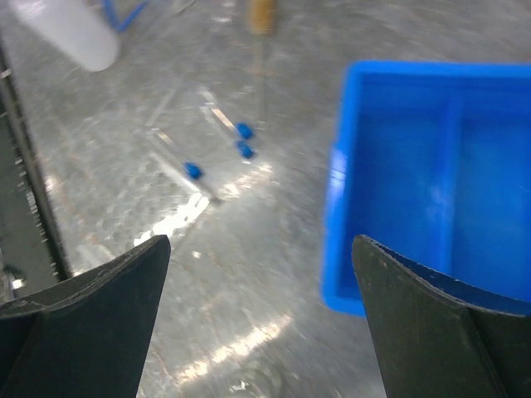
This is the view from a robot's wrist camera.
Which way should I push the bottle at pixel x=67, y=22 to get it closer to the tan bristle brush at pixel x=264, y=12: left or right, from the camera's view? right
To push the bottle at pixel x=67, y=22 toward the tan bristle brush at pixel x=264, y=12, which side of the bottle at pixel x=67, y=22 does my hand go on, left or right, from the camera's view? left
